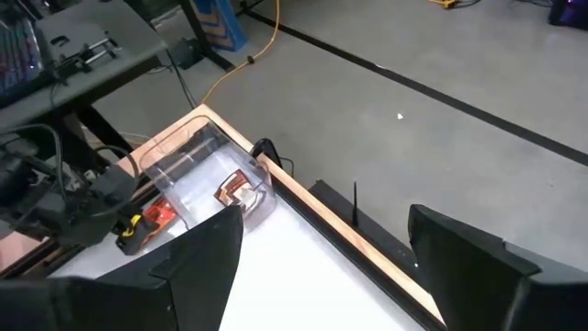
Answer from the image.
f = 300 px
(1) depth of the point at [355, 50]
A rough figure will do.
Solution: 2.3 meters
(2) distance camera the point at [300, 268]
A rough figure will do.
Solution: 0.5 meters
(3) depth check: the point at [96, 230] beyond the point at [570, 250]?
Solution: Nope
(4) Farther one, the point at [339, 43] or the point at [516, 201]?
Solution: The point at [339, 43]
